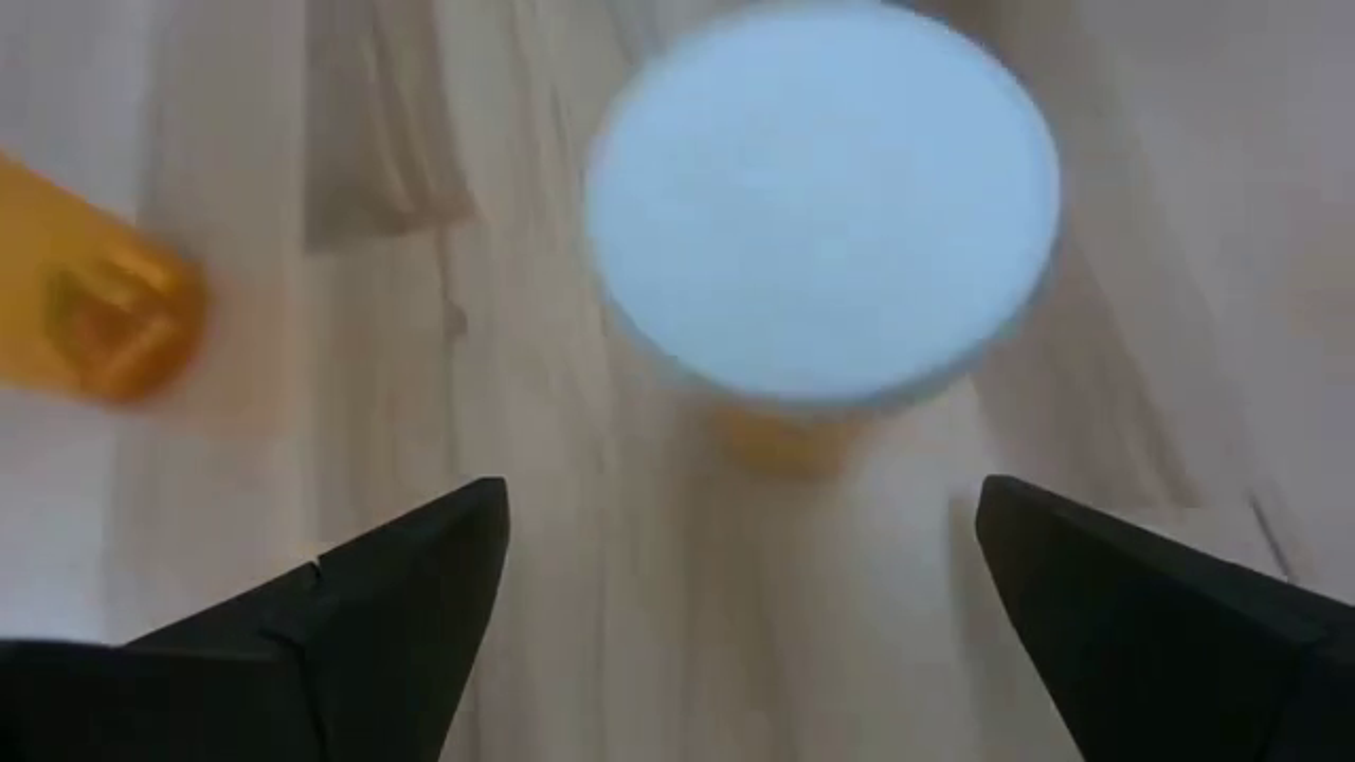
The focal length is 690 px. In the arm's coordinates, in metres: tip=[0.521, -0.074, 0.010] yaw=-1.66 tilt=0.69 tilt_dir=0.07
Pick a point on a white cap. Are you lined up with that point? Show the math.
White cap: pixel (824, 202)
Where the gripper would land if lowered straight down: (750, 516)
Error right in the image ~ 0.010 m
Error up in the image ~ 0.023 m
Image right, in the arm's axes = (cos(yaw), sin(yaw)) = (cos(-1.66), sin(-1.66)) = (-0.089, -0.996)
Image up, in the arm's axes = (-sin(yaw), cos(yaw)) = (0.996, -0.089)
Move = error right * image right + error up * image up = 0.010 * (-0.089, -0.996) + 0.023 * (0.996, -0.089) = (0.022, -0.012) m
Goal = tip + move = (0.521, -0.074) + (0.022, -0.012) = (0.543, -0.086) m
Length of the move = sqrt(0.022**2 + (-0.012)**2) = 0.025 m
Lined up (within 0.02 m)? 0.025 >= 0.02, so no
